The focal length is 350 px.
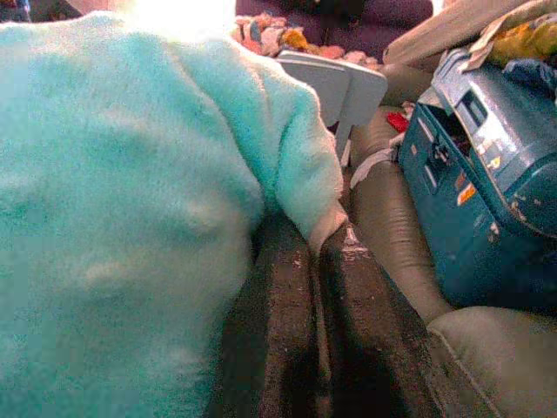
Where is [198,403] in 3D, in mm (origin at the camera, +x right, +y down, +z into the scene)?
(-15, 37, 68)

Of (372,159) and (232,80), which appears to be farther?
(372,159)

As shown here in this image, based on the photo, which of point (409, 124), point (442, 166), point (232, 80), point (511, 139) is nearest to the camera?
point (232, 80)

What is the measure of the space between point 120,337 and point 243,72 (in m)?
0.064

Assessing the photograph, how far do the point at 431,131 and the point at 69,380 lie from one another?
87.4 centimetres

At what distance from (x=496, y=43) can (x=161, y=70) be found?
0.869m

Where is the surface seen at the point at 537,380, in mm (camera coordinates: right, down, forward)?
(269, 179, 371)

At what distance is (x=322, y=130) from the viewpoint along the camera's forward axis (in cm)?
9.2

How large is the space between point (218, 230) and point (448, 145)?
74.5 centimetres

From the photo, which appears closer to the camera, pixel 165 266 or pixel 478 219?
pixel 165 266

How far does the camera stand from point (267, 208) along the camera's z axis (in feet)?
0.292

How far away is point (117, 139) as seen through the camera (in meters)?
0.069

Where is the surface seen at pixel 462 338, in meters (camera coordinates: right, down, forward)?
(0.233, 0.165, 0.449)

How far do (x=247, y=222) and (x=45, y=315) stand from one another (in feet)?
0.138

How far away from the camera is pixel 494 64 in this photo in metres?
0.748

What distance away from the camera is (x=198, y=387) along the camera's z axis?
0.068 m

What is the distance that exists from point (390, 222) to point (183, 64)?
81.2 centimetres

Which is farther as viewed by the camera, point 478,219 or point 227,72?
point 478,219

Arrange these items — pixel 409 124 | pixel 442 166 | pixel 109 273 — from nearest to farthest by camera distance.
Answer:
pixel 109 273, pixel 442 166, pixel 409 124

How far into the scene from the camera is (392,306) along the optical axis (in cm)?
6.3

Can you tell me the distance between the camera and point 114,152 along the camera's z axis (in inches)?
2.69

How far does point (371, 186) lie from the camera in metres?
1.029

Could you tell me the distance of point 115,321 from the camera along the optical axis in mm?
63
